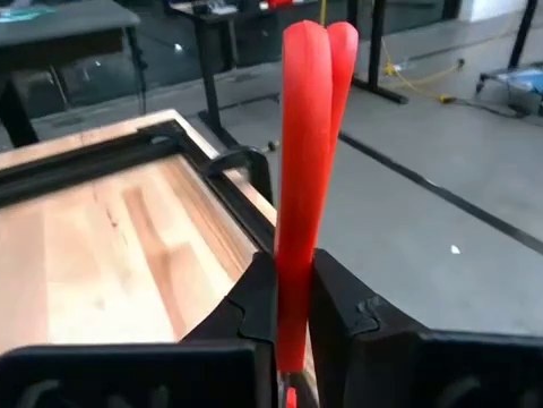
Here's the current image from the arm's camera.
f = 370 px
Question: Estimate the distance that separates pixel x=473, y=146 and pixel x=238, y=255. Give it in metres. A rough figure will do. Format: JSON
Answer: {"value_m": 2.22}

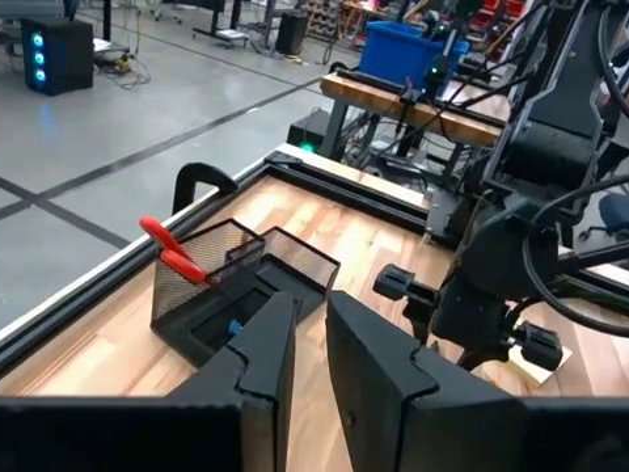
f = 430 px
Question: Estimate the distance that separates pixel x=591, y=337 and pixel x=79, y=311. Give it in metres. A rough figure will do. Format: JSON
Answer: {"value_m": 0.67}

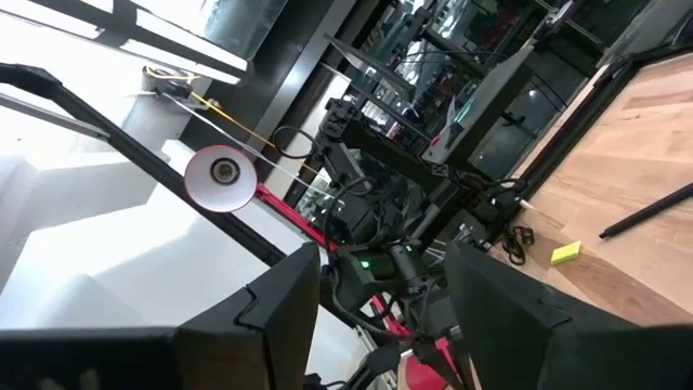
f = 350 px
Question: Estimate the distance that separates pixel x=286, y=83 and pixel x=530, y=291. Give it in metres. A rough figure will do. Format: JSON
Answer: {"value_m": 3.65}

